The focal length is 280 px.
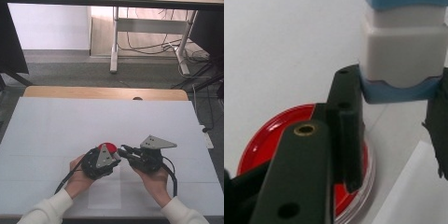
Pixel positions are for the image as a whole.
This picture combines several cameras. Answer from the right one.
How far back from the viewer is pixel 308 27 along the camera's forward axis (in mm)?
249

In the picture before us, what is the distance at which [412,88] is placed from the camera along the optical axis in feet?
0.31

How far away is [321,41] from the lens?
23.4 centimetres

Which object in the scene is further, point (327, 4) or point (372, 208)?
point (327, 4)

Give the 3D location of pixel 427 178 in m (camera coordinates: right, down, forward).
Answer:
(0.049, 0.036, 0.143)

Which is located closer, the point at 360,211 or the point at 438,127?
the point at 438,127

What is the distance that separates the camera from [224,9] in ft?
1.01

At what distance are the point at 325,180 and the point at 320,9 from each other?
0.23 m

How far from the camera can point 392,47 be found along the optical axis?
0.09 metres

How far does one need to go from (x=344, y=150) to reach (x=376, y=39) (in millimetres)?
37

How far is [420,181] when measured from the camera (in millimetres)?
143

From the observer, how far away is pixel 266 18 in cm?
27.7

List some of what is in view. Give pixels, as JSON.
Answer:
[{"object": "glossy red disc", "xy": [274, 137]}]

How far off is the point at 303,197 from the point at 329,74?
6.24 inches

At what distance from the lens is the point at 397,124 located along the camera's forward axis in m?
0.17

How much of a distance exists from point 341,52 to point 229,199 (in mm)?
168

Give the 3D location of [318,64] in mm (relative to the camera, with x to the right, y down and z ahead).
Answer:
(-12, -37, 219)

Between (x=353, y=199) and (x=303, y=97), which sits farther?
(x=303, y=97)
